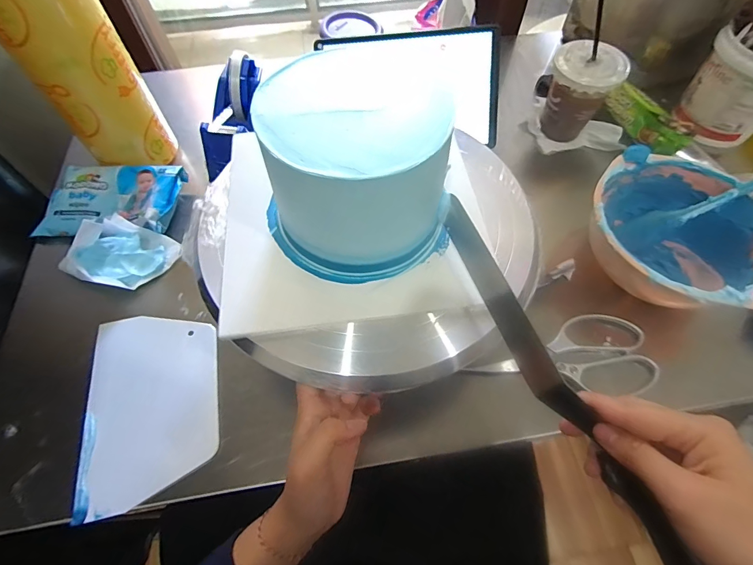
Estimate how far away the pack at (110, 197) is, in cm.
48.6
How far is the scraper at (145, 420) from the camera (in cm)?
38.1
